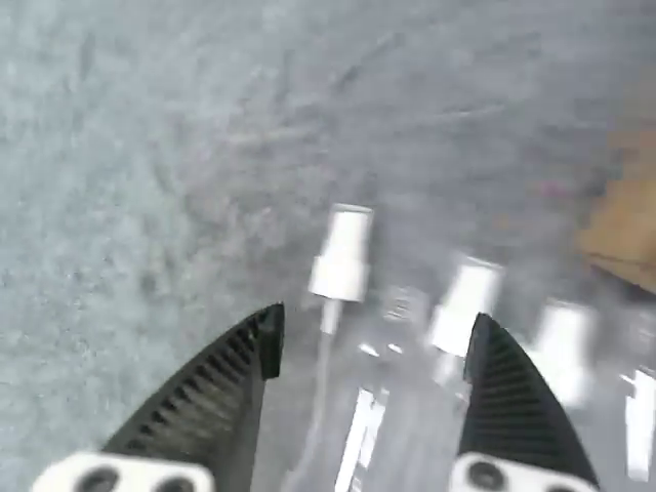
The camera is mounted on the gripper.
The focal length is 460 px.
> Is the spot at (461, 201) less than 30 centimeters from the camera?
yes
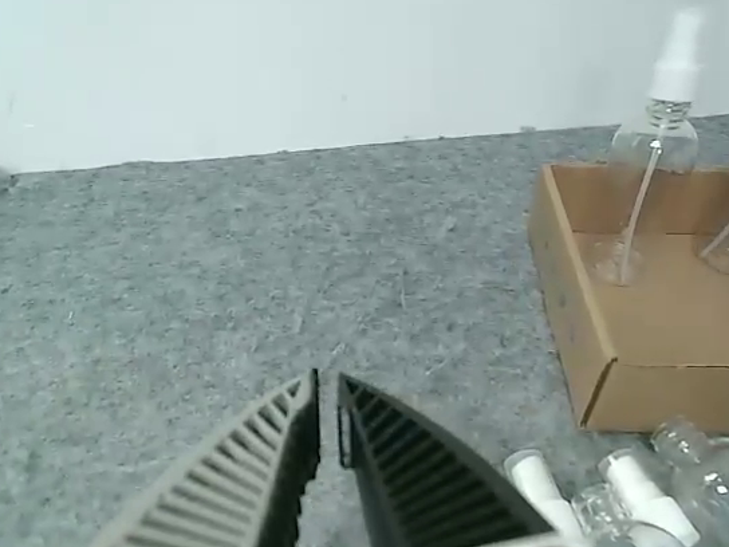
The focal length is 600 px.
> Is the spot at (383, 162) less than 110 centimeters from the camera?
yes
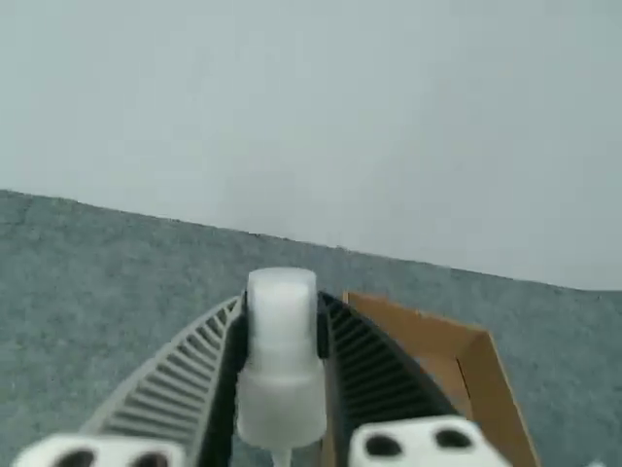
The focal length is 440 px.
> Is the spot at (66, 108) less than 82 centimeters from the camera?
yes
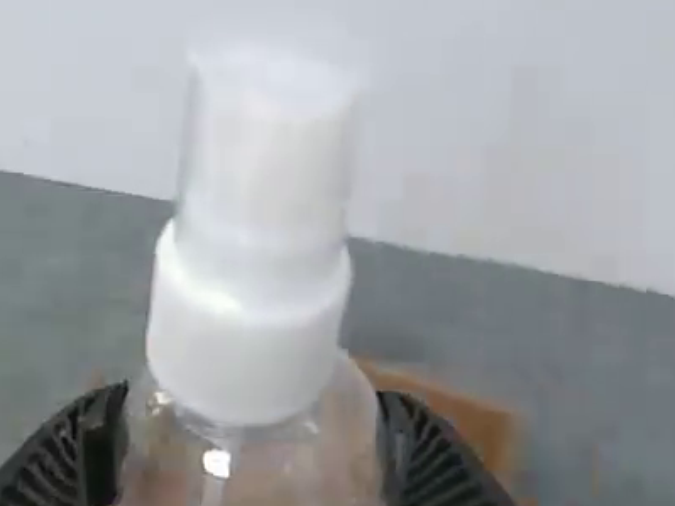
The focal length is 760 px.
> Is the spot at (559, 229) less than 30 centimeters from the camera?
no
